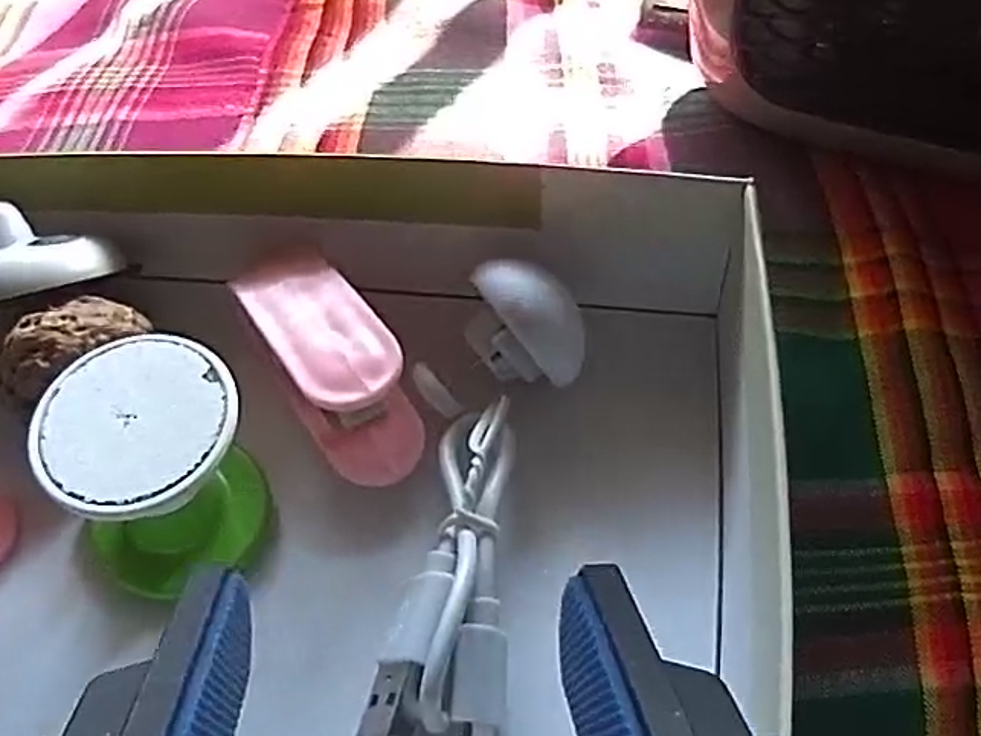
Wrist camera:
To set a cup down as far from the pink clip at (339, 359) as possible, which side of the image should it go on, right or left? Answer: Right.
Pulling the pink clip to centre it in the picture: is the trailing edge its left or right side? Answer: Left.
